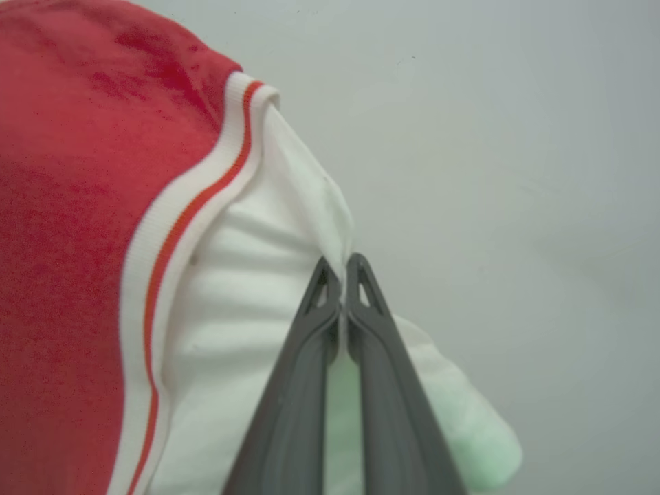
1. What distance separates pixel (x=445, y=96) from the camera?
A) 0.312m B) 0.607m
A) 0.312m
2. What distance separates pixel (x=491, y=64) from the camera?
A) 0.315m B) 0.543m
A) 0.315m
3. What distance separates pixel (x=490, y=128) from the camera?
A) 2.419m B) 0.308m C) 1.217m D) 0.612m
B) 0.308m
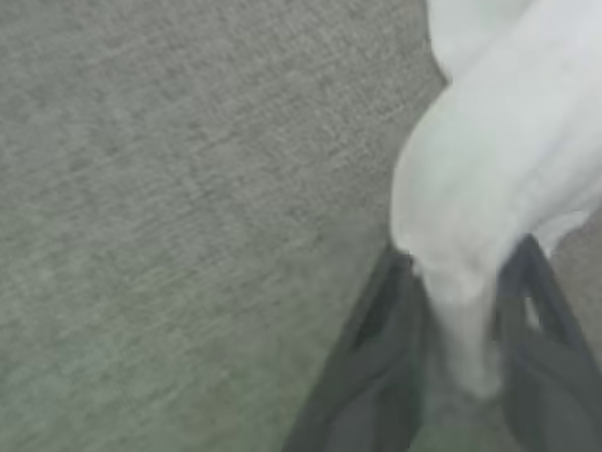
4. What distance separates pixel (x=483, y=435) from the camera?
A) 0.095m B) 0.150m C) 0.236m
A) 0.095m
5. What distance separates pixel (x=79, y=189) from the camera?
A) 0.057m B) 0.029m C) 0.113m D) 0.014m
C) 0.113m
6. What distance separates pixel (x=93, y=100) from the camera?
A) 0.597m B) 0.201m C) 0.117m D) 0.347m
C) 0.117m
